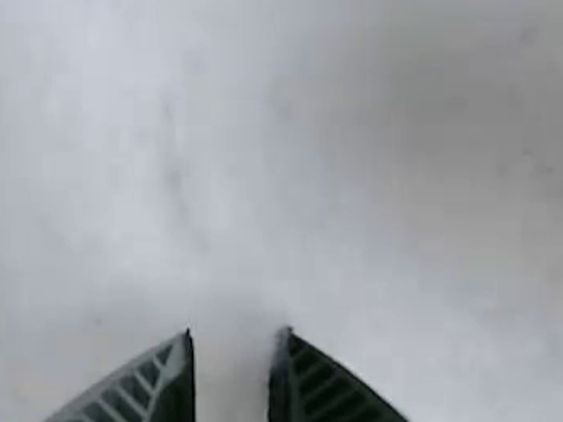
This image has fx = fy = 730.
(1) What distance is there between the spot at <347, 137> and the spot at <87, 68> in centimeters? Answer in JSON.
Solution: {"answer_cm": 5.3}
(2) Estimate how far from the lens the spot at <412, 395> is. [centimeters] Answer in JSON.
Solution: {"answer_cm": 12.9}
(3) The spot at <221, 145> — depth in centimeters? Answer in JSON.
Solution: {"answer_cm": 13.6}
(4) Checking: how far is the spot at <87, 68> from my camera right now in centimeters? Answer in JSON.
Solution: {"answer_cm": 14.1}
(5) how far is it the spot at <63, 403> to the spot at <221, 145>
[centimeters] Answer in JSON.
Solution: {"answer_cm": 5.8}
